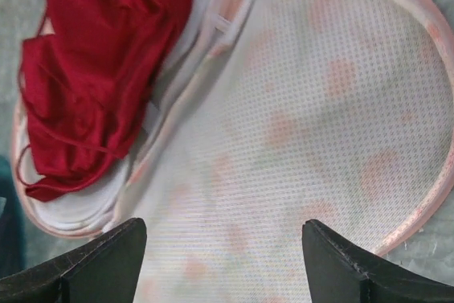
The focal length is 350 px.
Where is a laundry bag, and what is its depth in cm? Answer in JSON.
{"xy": [316, 126], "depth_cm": 22.3}
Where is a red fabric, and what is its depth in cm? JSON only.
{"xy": [89, 67], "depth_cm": 27.2}
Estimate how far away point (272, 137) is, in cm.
23.5
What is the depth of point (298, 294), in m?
0.24
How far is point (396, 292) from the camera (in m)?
0.07
